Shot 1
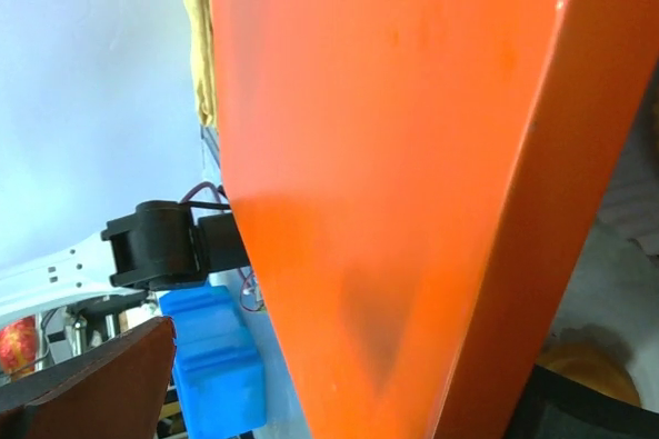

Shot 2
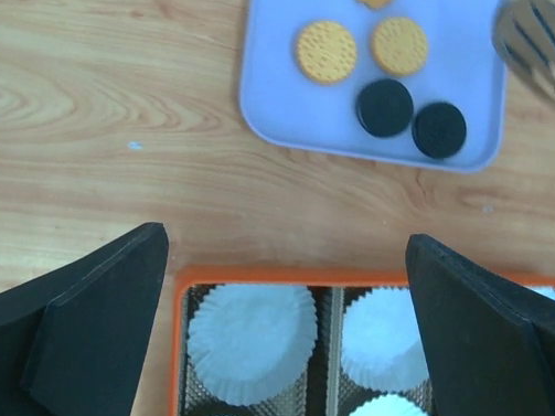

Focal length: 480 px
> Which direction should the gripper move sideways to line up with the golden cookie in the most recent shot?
right
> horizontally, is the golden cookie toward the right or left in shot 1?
right
